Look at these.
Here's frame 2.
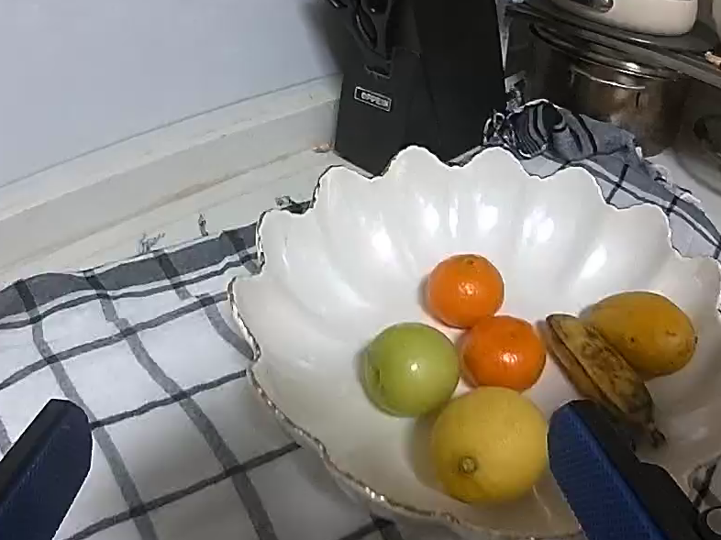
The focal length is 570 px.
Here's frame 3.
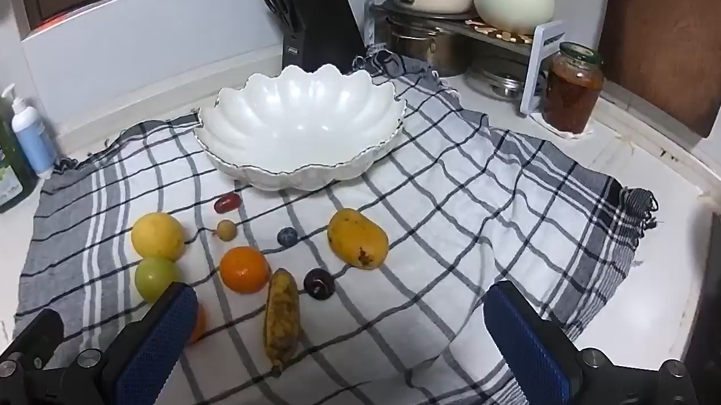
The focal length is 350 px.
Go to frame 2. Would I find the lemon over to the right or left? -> Right.
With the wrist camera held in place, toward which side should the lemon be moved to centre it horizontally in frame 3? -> Right.
